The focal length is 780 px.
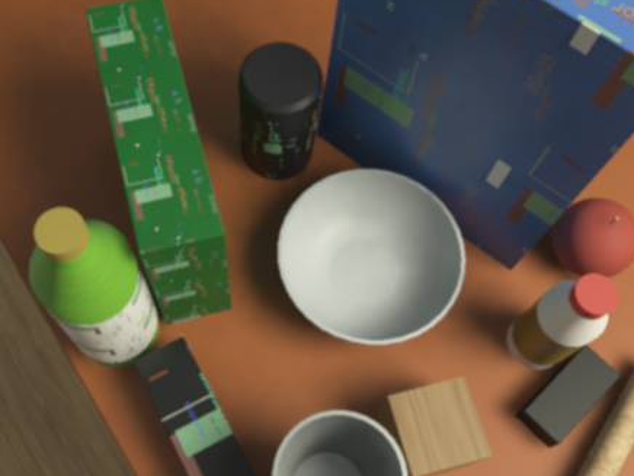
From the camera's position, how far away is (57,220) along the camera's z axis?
1.500 feet

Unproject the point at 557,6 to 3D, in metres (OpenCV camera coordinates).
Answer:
(0.131, -0.126, 0.435)

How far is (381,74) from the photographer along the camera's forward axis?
1.930 ft

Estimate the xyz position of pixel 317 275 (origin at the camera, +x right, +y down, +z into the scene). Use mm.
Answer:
(0, 33, 670)

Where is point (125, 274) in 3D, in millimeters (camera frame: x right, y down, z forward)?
(-126, 24, 507)

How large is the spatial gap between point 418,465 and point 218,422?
0.150 meters

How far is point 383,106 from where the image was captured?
0.620m

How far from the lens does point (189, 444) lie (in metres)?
0.573

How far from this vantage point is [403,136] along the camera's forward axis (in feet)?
2.078

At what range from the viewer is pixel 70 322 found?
1.686 feet

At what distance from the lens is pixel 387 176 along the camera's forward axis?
26.18 inches

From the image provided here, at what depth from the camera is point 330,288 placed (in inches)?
26.27

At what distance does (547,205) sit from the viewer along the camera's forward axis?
581mm
